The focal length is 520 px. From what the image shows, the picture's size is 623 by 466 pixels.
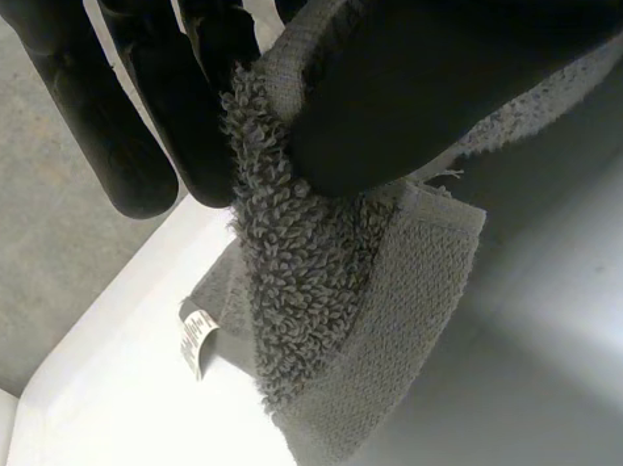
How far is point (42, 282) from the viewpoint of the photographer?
642 millimetres

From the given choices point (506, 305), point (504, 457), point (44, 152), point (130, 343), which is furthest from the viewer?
point (44, 152)

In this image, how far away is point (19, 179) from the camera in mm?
603

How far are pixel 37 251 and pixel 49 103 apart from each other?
186 millimetres

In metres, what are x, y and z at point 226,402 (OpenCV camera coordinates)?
(-0.051, 0.101, 0.308)

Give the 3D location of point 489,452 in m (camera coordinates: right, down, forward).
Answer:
(0.059, 0.073, 0.178)

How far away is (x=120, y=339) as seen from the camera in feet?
1.678

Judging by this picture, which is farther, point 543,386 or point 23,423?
point 23,423

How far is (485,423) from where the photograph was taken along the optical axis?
7.30 inches

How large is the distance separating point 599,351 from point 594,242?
4.6 cm

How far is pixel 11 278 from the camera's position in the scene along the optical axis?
625 mm

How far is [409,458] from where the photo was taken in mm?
197

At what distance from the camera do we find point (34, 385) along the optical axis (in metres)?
0.623

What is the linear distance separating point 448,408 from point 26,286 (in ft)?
1.968

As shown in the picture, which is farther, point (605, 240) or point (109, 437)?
point (109, 437)

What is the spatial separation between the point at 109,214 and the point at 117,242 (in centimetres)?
3.9

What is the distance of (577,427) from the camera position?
0.166 metres
